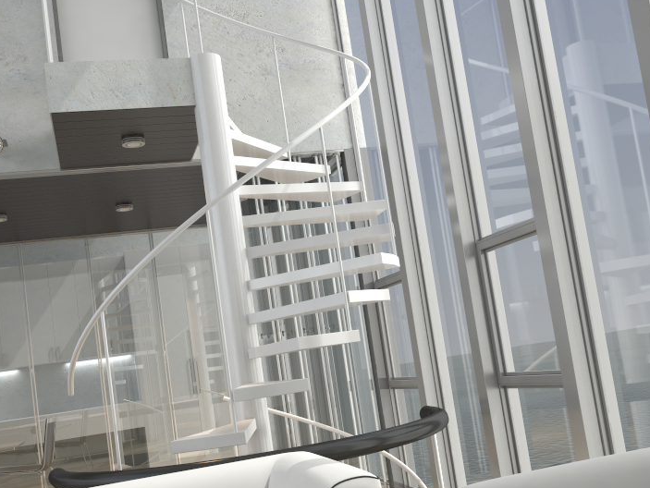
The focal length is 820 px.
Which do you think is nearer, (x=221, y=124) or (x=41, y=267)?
(x=221, y=124)

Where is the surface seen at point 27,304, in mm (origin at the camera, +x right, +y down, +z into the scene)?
(-3034, 619, 8359)

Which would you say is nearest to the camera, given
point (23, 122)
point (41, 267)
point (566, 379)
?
point (566, 379)

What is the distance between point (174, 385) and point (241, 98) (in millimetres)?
3548

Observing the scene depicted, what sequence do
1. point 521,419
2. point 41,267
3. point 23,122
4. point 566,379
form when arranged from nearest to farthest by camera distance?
point 566,379 → point 521,419 → point 23,122 → point 41,267

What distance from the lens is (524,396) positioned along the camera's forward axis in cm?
438

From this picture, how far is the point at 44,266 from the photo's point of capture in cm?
845

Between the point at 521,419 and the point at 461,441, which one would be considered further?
the point at 461,441

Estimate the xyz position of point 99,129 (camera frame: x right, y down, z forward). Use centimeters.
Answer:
(-141, -71, 518)

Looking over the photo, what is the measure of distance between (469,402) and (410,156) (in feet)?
5.54

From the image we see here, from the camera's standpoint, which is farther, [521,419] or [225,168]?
[225,168]

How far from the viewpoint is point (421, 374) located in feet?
17.9

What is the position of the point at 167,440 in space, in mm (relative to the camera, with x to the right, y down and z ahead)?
(-1635, 2045, 8480)

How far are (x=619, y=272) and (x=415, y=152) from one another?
2201 millimetres

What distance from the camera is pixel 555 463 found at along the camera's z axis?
414 cm

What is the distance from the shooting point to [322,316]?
6.31 m

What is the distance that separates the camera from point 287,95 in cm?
650

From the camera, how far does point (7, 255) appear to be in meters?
8.38

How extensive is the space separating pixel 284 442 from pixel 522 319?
100 inches

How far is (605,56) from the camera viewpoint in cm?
346

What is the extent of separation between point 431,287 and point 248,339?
1360 millimetres

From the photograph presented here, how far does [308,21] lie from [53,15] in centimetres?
195

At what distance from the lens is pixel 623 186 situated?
342 centimetres
